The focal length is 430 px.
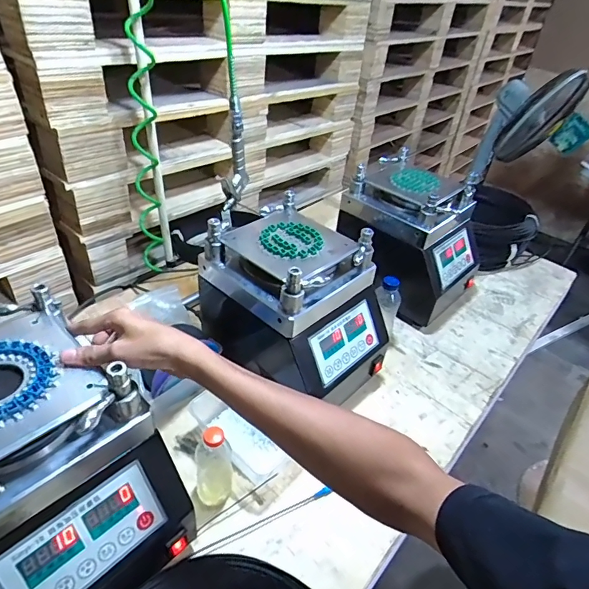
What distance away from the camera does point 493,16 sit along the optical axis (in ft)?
7.127

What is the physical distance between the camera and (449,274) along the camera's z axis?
0.951 meters

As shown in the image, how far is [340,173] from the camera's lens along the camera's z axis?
65.10 inches

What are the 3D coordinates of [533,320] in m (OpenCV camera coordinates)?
(0.599, 0.065, 1.073)

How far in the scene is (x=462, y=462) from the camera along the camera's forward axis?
1.608 m

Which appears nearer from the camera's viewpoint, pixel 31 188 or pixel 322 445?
pixel 322 445

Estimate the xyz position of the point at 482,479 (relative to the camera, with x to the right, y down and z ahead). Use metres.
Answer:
(0.696, 0.685, 1.581)

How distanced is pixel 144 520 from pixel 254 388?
0.213 metres

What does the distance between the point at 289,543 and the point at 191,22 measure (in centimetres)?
126.0

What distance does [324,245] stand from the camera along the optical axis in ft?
2.299

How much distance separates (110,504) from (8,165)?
68.2cm

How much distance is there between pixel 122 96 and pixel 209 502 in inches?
33.86

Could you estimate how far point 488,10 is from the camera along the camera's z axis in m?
2.102

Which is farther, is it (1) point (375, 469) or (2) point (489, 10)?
(2) point (489, 10)

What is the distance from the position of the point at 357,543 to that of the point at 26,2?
3.301ft

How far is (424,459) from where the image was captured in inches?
15.52

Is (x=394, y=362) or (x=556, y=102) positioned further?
(x=556, y=102)

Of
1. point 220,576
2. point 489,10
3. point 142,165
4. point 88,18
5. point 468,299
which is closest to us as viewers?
point 220,576

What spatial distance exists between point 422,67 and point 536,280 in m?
1.212

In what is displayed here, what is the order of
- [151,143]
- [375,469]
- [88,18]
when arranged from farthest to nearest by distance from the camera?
[151,143] → [88,18] → [375,469]

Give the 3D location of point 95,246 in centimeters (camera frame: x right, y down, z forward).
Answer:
(-46.6, -11.2, 100.2)

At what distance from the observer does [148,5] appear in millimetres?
794

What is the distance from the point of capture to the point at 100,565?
447mm
